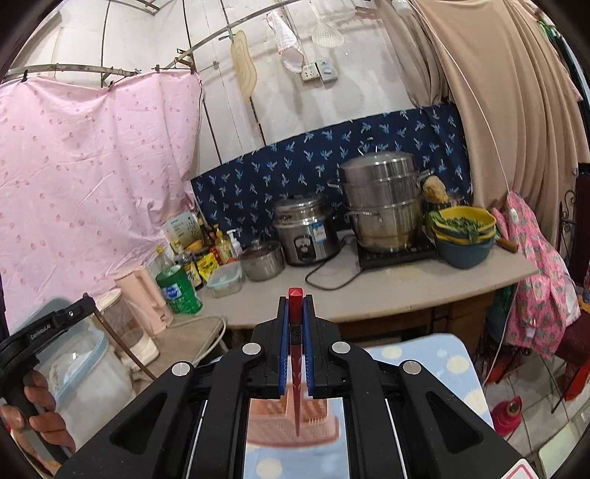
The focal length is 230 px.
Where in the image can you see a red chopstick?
(296,354)

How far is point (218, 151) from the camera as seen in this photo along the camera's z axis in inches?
46.25

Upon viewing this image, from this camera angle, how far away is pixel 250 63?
2.329 ft

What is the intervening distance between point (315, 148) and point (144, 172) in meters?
0.811

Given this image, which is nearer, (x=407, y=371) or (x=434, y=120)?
(x=407, y=371)

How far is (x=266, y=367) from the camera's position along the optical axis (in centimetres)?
6.8

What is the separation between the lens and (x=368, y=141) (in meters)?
0.913

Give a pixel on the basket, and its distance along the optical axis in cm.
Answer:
[266, 420], 26.3 cm

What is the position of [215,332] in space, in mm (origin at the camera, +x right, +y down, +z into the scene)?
(-243, 256, 626)

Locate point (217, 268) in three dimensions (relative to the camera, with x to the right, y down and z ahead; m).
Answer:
(-0.356, 0.096, 0.988)

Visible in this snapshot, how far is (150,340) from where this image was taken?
1.919 feet

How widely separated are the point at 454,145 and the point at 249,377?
3.615 feet

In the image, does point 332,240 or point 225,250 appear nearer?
point 332,240

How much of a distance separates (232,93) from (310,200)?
81.1 centimetres

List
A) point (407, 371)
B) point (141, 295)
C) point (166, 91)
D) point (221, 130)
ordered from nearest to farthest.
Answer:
point (407, 371)
point (141, 295)
point (166, 91)
point (221, 130)

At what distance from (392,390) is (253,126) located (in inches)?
49.93

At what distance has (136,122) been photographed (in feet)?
2.493

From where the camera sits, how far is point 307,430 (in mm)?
278

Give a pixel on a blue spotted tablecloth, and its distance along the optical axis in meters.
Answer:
[435,356], 0.394 meters

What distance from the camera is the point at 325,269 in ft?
2.830
